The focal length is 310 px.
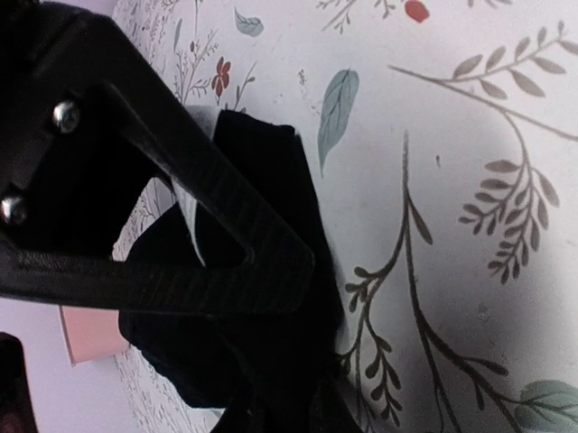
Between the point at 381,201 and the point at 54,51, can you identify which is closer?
the point at 54,51

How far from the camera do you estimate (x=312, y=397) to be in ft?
0.26

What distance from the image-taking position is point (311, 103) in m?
0.09

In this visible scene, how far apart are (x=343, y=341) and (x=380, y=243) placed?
3.4 cm

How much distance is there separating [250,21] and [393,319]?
0.408ft

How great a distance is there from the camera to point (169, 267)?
6.2cm

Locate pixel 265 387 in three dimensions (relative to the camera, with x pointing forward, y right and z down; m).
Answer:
(0.079, -0.006, 0.051)

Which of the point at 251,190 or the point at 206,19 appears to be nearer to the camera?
the point at 251,190

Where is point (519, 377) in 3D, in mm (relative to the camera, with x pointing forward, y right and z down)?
(48, 52, 37)

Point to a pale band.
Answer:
[193,225]

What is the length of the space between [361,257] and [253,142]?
48mm

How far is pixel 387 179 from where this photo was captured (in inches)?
2.92

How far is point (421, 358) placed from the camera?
0.07 meters

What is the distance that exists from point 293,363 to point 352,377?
0.02 m

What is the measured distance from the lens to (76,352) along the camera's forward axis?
0.898ft

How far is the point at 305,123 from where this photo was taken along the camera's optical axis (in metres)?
0.09

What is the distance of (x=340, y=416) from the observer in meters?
0.06

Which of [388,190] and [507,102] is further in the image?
[388,190]
